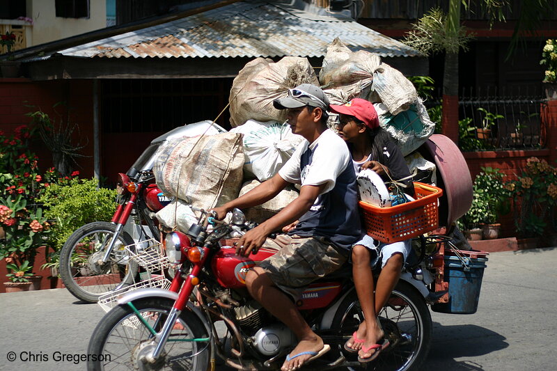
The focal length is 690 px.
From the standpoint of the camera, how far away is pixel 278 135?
5801mm

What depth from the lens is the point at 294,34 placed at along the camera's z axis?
9367 millimetres

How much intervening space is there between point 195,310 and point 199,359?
309 millimetres

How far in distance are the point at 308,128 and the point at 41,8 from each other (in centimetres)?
1577

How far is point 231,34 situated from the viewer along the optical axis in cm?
905

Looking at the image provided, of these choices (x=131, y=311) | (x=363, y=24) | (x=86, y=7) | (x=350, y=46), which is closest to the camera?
(x=131, y=311)

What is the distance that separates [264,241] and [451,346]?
2287 mm

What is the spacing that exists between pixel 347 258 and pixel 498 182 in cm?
593

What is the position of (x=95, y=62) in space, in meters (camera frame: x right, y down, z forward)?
(-2.09, -1.40, 7.86)

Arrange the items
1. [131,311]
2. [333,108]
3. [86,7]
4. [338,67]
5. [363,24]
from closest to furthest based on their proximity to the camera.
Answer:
[131,311] < [333,108] < [338,67] < [363,24] < [86,7]

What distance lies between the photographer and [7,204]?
7.52 m

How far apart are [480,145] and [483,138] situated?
20cm

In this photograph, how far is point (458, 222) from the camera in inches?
371

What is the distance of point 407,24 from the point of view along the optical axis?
11.4 meters

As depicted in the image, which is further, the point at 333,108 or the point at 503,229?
the point at 503,229

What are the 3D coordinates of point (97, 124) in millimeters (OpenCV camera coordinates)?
(-2261, -758, 8617)

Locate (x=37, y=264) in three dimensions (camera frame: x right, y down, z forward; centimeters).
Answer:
(-259, 86, 742)

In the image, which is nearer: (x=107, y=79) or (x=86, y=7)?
(x=107, y=79)

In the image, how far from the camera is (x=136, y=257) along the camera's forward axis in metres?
4.49

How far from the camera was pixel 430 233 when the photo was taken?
5270mm

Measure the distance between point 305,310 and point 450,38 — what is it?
6293 millimetres

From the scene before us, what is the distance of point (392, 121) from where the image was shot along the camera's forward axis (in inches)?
224

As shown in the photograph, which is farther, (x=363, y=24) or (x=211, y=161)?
(x=363, y=24)
